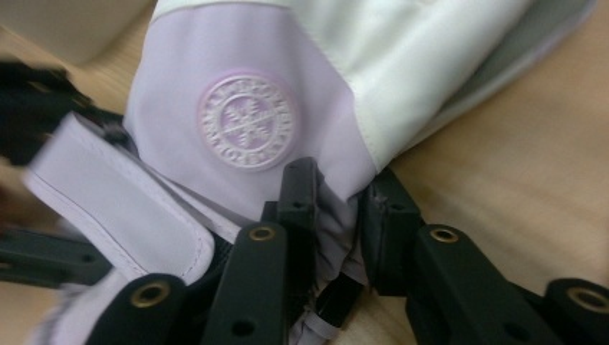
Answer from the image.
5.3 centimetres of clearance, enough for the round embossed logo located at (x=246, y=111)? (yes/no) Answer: Yes.
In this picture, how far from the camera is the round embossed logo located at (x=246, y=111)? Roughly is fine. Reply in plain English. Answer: About 9 centimetres from the camera.
